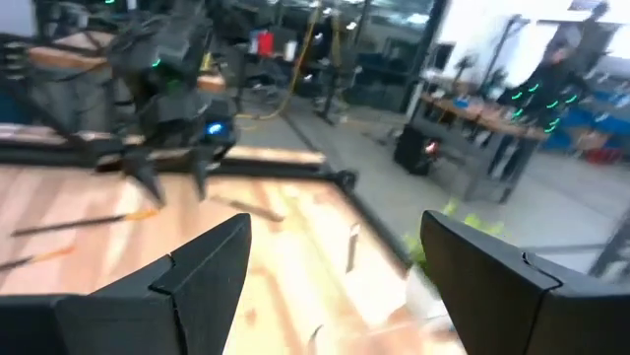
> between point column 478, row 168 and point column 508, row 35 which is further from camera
Point column 508, row 35.
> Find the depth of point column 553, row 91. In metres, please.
Around 3.49 meters.
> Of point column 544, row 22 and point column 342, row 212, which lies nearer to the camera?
Point column 342, row 212.
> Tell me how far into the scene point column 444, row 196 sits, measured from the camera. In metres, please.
Around 3.17 meters.
